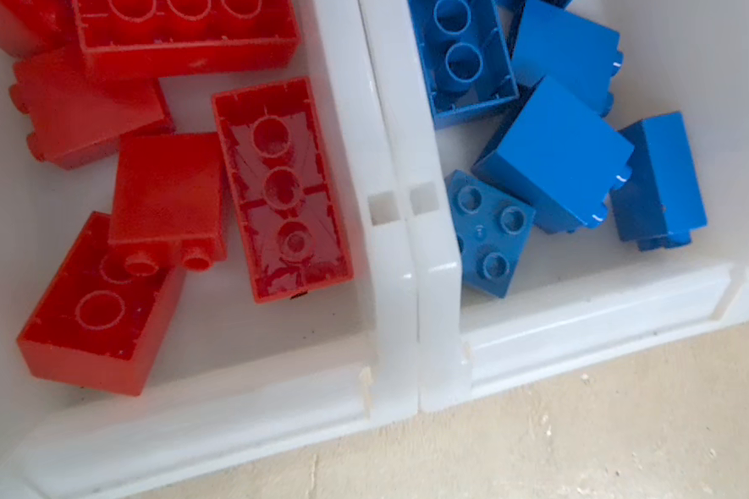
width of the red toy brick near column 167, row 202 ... 3.2 cm.
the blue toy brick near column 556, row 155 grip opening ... 4.2 cm.
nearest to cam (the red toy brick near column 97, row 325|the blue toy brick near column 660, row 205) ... The red toy brick.
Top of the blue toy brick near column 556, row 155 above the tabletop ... 3.2 cm.
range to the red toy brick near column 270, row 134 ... 18.7 cm.
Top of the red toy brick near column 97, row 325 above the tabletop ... 3.7 cm.
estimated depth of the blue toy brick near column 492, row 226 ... 19.4 cm.
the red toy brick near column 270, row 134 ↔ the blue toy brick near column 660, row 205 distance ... 13.2 cm.
